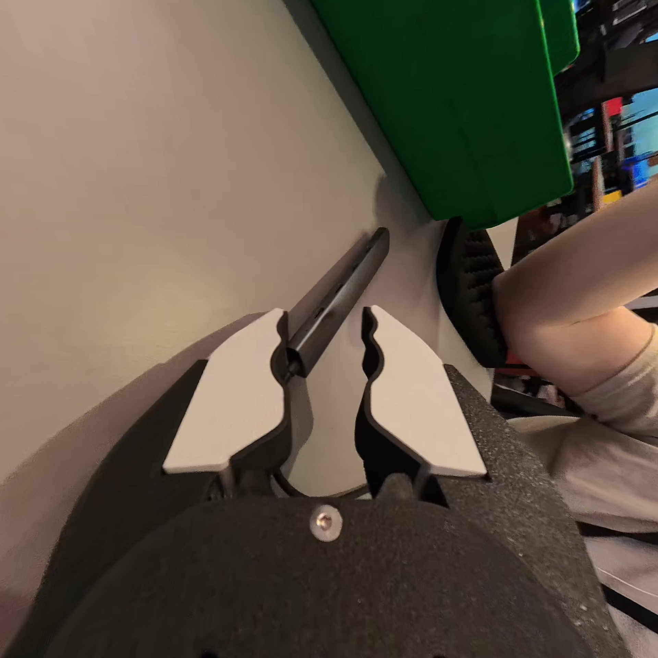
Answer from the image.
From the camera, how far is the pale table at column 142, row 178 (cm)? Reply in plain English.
The distance between the camera and the pale table at column 142, row 178 comes out to 10.8 cm.
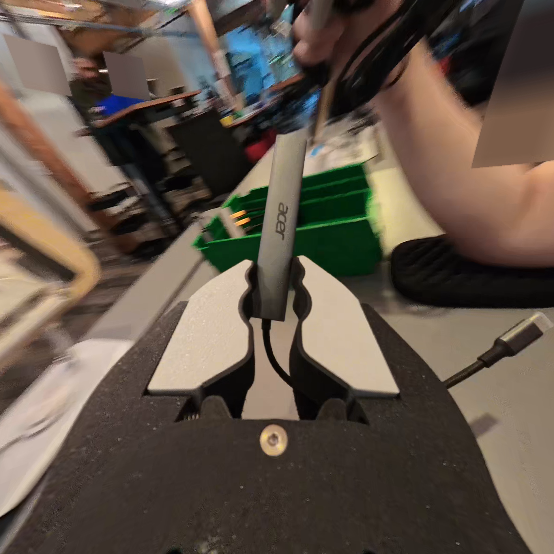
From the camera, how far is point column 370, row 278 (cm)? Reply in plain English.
The distance between the camera and point column 370, row 278 comes out to 34.5 cm.
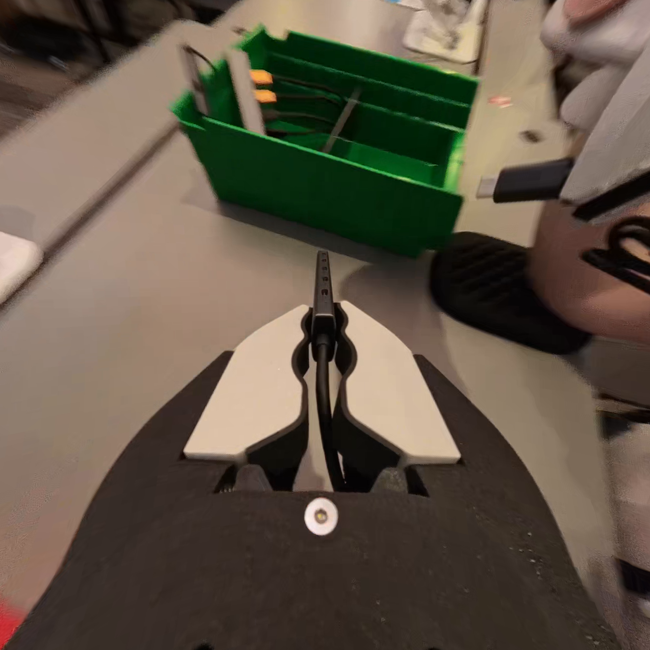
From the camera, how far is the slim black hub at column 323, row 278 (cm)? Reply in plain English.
The distance between the camera and the slim black hub at column 323, row 278 comes out to 13.9 cm.
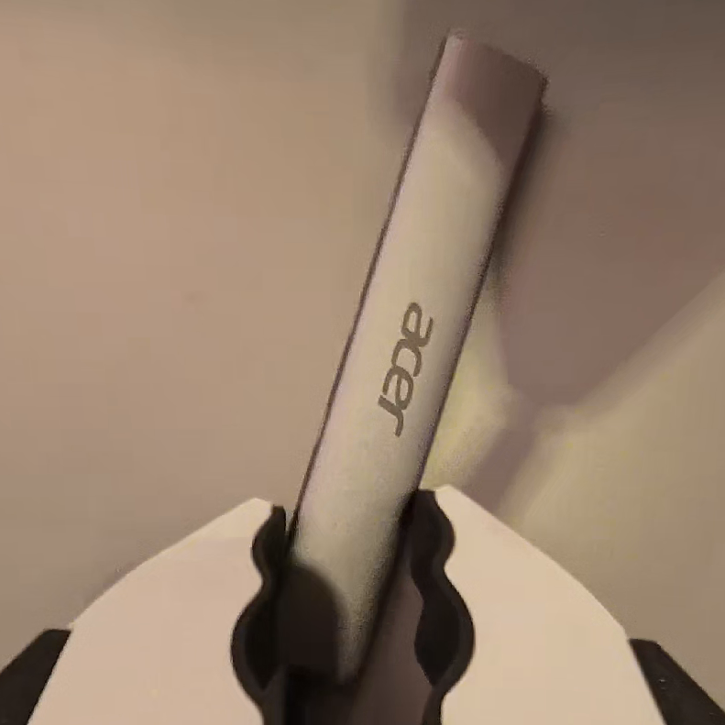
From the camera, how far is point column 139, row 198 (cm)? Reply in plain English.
The distance between the camera and point column 139, row 198 comes out to 15.9 cm.
